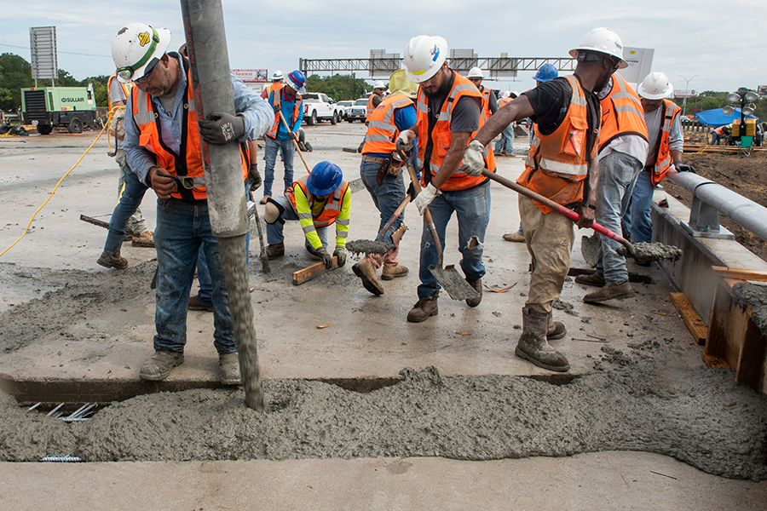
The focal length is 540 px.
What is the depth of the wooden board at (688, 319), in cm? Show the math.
Edge pixels: (672, 291), (704, 344)
True span ~ 44.9 cm
Apparent span = sqrt((704 - 672)**2 + (344 - 291)**2) = 62 px
Depth = focal length * true span / apparent span = 540 * 44.9 / 62 = 391.1 cm
